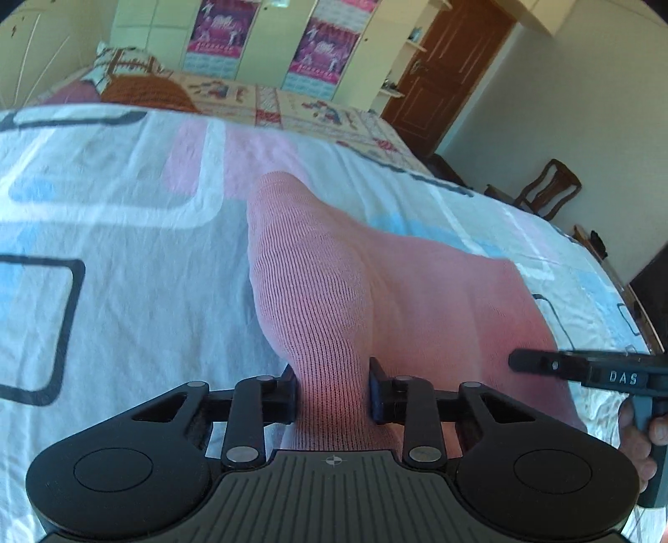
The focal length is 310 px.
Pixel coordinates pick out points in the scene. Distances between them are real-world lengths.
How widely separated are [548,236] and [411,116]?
2.785 metres

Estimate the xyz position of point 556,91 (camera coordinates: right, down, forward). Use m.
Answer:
(1.993, -1.785, 1.850)

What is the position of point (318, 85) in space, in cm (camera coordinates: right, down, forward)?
(-13.0, -151.2, 196.6)

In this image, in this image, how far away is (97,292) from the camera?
0.155 m

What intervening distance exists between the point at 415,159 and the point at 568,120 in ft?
5.931

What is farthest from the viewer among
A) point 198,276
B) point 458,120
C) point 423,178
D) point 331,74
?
point 458,120

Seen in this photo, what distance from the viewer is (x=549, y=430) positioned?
0.194 feet

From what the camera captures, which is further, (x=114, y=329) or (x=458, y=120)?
(x=458, y=120)

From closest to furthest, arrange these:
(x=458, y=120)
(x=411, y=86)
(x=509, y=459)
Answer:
(x=509, y=459), (x=411, y=86), (x=458, y=120)

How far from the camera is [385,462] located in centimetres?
5.8

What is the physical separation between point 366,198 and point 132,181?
253 millimetres

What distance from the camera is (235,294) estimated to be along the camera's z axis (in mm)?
203

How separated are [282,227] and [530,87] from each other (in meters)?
3.321

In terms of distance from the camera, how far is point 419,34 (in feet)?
6.491

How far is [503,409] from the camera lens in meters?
0.078

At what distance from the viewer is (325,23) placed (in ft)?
5.165

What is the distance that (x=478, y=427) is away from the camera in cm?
6.8

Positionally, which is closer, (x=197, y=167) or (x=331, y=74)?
(x=197, y=167)

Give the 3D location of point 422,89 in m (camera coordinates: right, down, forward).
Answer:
(0.869, -2.001, 2.580)

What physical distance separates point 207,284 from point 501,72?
12.084 feet

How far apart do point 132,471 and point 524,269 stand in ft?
1.695

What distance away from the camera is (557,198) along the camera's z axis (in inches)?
79.42

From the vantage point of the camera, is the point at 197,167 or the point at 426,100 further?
the point at 426,100
